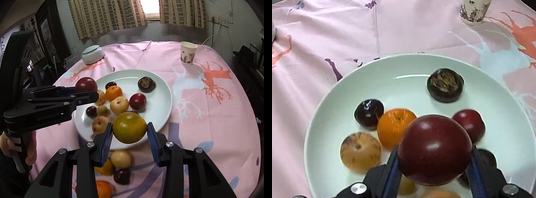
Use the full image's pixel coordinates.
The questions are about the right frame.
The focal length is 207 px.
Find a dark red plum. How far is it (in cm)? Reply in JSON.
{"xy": [434, 150], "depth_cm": 9.7}
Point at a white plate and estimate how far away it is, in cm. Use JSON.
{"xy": [504, 99], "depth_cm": 25.7}
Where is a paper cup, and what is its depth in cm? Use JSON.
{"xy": [476, 3], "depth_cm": 38.0}
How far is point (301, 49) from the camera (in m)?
0.326
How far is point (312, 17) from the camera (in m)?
0.396
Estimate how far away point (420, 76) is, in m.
0.285
